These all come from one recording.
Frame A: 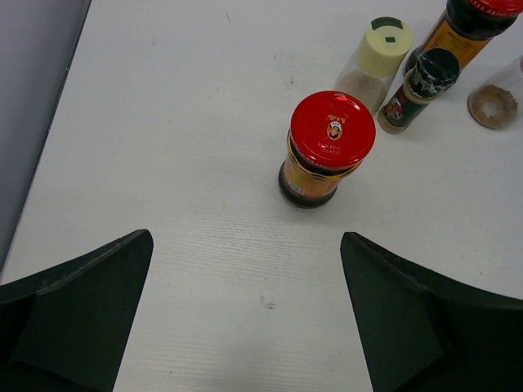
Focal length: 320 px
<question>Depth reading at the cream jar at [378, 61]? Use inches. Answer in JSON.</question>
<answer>{"answer_in": 11.9}</answer>
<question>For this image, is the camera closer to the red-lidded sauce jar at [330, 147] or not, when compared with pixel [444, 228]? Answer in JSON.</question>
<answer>{"answer": true}</answer>
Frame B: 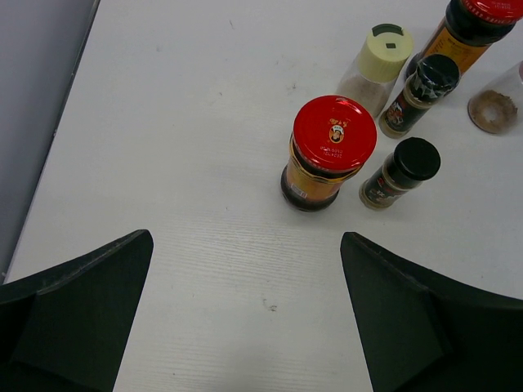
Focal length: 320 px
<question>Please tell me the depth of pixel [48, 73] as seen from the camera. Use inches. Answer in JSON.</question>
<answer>{"answer_in": 16.3}</answer>
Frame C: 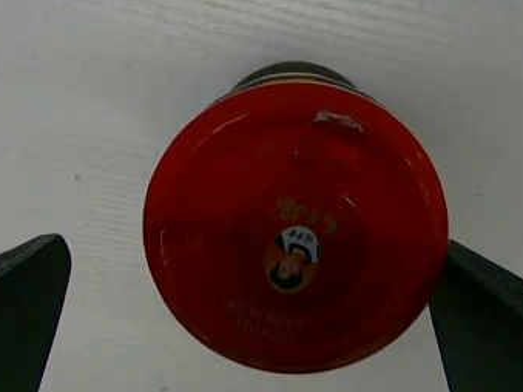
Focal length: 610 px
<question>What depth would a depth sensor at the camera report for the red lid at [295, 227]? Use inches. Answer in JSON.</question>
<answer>{"answer_in": 5.0}</answer>
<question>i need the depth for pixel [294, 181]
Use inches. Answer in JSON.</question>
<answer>{"answer_in": 4.9}</answer>
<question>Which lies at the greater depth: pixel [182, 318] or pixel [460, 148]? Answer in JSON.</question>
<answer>{"answer": "pixel [460, 148]"}</answer>
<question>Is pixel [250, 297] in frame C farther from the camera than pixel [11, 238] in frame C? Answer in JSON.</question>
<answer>{"answer": false}</answer>
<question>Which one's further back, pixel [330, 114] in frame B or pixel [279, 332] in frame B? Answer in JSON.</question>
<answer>{"answer": "pixel [279, 332] in frame B"}</answer>
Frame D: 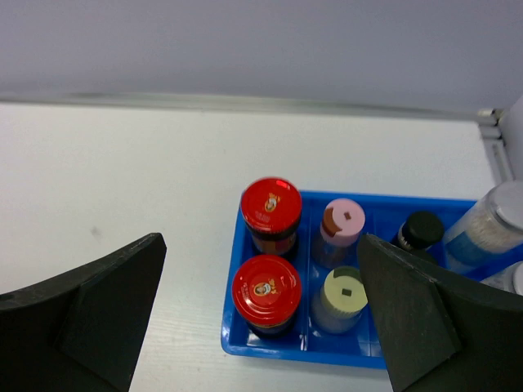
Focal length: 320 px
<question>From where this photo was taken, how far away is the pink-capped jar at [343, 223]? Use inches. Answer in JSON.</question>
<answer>{"answer_in": 14.1}</answer>
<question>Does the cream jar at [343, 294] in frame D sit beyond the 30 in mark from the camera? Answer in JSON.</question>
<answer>{"answer": false}</answer>
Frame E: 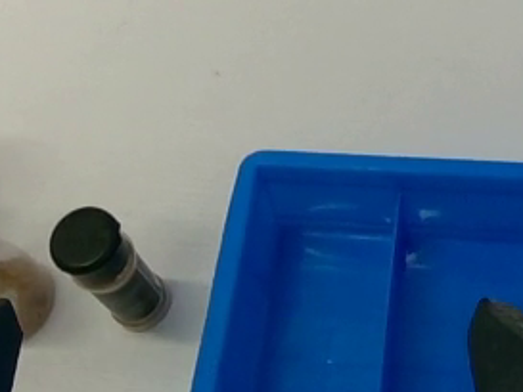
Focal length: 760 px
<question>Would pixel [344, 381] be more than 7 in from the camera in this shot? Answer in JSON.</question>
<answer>{"answer": true}</answer>
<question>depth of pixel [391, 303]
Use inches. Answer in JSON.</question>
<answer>{"answer_in": 17.4}</answer>
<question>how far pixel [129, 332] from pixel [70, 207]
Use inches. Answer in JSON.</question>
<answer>{"answer_in": 4.4}</answer>
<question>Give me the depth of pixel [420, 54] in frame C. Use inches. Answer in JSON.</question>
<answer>{"answer_in": 9.7}</answer>
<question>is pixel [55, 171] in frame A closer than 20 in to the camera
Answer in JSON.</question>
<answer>{"answer": true}</answer>
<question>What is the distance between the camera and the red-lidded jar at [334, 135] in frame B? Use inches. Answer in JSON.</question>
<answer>{"answer_in": 9.5}</answer>
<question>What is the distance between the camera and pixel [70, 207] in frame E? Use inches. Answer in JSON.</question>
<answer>{"answer_in": 21.5}</answer>
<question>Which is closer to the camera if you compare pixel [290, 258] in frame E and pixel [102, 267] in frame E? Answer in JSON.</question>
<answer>{"answer": "pixel [102, 267] in frame E"}</answer>
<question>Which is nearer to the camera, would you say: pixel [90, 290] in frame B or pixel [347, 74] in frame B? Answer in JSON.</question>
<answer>{"answer": "pixel [90, 290] in frame B"}</answer>
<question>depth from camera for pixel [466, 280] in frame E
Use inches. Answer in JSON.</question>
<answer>{"answer_in": 18.3}</answer>
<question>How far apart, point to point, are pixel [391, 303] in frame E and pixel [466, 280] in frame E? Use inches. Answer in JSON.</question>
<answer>{"answer_in": 2.2}</answer>
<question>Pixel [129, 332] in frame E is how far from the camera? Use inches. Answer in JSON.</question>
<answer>{"answer_in": 19.3}</answer>
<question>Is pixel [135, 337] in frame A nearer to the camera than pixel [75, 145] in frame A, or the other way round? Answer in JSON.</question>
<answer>{"answer": "pixel [135, 337] in frame A"}</answer>
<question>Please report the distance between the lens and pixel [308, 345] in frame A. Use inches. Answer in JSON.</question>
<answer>{"answer_in": 12.6}</answer>
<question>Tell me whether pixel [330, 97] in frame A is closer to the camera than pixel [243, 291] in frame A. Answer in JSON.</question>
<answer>{"answer": true}</answer>
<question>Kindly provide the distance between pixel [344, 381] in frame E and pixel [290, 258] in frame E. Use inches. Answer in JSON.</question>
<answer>{"answer_in": 3.4}</answer>
